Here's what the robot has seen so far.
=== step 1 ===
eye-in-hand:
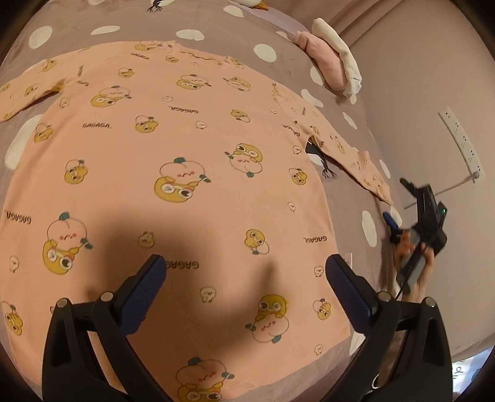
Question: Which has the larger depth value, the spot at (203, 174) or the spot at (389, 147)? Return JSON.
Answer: {"estimate": "spot at (389, 147)"}

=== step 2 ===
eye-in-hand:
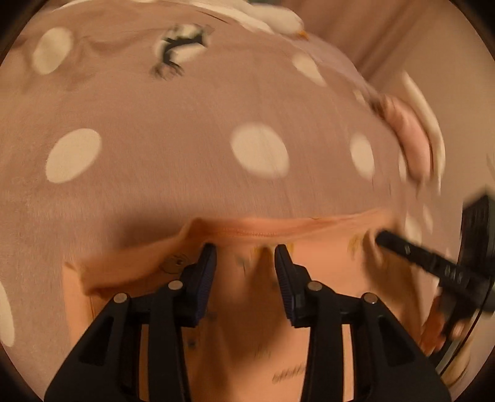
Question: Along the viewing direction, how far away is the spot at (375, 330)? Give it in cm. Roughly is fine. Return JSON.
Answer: {"estimate_cm": 4}

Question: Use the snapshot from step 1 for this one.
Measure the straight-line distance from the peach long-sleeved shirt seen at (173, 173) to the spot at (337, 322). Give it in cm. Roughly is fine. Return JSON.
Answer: {"estimate_cm": 24}

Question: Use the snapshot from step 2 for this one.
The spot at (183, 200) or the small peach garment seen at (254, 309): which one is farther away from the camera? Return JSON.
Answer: {"estimate": "spot at (183, 200)"}

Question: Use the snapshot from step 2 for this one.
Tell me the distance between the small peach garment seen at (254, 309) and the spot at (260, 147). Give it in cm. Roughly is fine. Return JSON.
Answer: {"estimate_cm": 15}

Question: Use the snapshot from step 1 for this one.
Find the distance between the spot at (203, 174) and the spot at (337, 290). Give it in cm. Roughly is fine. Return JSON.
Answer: {"estimate_cm": 14}

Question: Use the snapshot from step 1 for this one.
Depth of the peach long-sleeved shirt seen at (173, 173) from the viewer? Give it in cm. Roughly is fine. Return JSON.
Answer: {"estimate_cm": 15}

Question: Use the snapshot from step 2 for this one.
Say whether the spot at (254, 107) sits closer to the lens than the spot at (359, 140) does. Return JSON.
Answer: {"estimate": true}

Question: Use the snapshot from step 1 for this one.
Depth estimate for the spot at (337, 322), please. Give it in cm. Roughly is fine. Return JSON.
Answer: {"estimate_cm": 17}

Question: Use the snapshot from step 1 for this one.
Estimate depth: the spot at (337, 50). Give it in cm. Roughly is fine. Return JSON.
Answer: {"estimate_cm": 39}

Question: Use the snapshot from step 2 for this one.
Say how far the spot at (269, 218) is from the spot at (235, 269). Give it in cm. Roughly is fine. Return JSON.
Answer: {"estimate_cm": 6}

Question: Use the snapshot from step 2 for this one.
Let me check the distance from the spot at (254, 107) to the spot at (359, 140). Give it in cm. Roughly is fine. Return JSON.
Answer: {"estimate_cm": 19}

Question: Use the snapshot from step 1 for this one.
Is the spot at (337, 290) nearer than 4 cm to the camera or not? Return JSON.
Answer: {"estimate": false}

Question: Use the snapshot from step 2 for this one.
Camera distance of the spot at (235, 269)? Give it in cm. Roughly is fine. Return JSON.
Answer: {"estimate_cm": 12}

